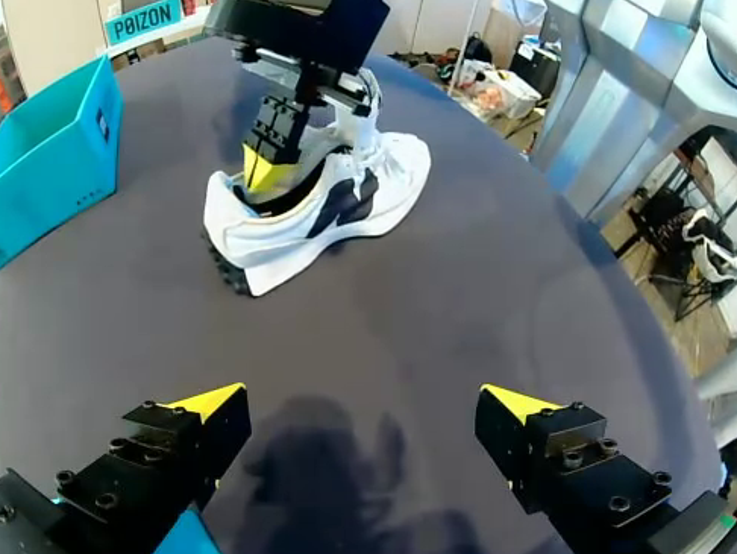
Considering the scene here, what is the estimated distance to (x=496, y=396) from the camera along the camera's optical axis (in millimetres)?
95

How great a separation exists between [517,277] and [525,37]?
2.681 m

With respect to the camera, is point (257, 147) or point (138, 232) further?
point (138, 232)

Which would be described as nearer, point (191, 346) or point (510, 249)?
point (191, 346)

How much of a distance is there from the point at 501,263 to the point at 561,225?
0.158 metres

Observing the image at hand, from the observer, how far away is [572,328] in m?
0.336

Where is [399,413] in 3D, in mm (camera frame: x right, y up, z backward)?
(28, -124, -271)

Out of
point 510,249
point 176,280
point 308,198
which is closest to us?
point 308,198

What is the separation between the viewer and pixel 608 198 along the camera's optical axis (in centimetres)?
66.2

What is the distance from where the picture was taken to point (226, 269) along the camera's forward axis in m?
0.304

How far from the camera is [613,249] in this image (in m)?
1.507

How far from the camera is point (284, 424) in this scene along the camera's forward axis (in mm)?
254

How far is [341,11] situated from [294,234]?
7.43 inches

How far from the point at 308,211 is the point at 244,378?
0.532 ft

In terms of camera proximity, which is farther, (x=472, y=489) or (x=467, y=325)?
(x=467, y=325)

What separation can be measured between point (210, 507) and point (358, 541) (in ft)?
0.433

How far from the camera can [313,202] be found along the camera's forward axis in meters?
0.269

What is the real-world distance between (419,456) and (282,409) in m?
0.129

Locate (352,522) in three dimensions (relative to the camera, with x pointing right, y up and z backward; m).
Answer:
(-0.013, -0.210, -0.215)

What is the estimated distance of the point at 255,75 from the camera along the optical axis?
55.6cm

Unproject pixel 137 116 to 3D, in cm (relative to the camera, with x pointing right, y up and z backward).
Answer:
(-46.7, 32.2, -46.1)

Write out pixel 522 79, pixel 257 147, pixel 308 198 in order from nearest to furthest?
1. pixel 257 147
2. pixel 308 198
3. pixel 522 79

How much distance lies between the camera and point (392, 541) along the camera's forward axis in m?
0.208
